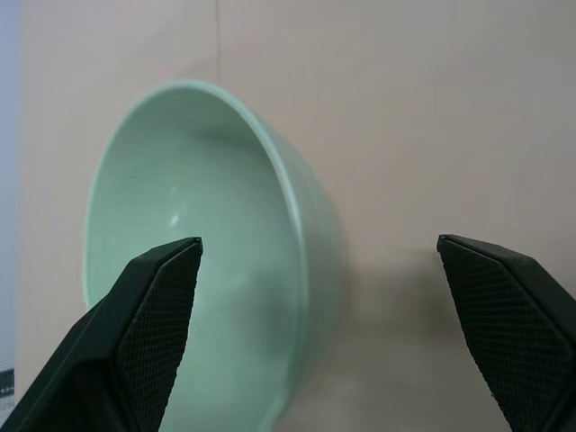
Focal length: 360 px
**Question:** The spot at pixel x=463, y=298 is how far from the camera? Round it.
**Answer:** 4 inches

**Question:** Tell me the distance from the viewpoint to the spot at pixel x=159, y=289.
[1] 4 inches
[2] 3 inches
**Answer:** [2] 3 inches

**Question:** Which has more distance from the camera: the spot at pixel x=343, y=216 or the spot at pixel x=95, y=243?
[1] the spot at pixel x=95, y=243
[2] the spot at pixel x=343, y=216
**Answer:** [1] the spot at pixel x=95, y=243

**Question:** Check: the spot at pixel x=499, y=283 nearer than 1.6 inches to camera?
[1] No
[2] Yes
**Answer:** [1] No

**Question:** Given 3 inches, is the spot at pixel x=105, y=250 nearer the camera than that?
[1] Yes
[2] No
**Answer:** [2] No

